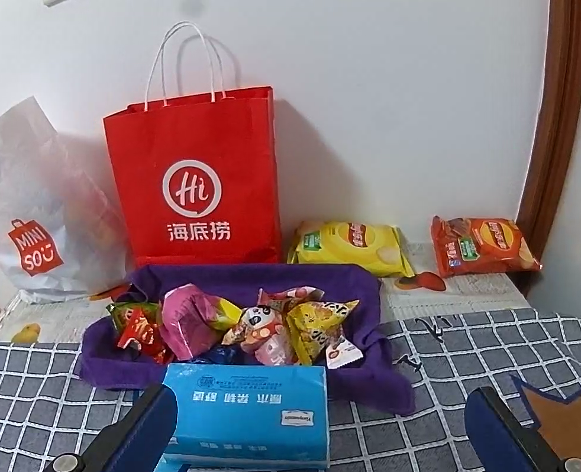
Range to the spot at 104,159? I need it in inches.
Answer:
Around 21.8 in
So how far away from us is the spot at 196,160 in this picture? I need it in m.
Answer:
Around 0.460 m
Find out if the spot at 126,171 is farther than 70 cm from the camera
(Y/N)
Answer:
N
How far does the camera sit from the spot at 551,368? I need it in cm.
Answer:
Around 34.7 cm
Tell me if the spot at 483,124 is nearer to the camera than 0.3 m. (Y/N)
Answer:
N
